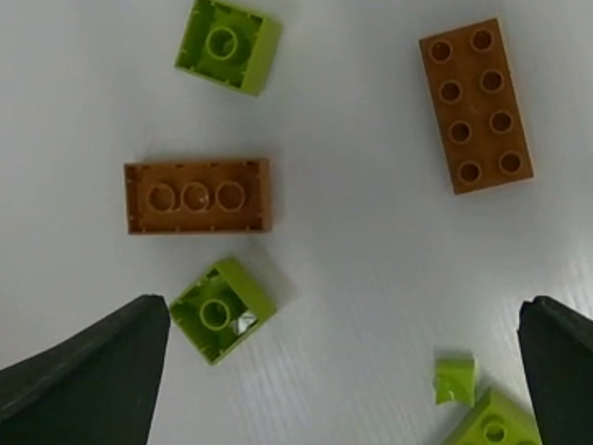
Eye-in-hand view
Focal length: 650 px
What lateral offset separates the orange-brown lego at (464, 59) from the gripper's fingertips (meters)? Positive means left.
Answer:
-0.047
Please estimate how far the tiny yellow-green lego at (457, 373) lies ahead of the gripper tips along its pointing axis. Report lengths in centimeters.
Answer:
4.2
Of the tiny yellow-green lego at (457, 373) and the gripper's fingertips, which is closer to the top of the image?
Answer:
the gripper's fingertips
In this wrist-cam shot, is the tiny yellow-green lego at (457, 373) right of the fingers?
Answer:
yes
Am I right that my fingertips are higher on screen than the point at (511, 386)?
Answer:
yes
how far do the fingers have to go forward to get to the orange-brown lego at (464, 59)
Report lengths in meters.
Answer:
0.129
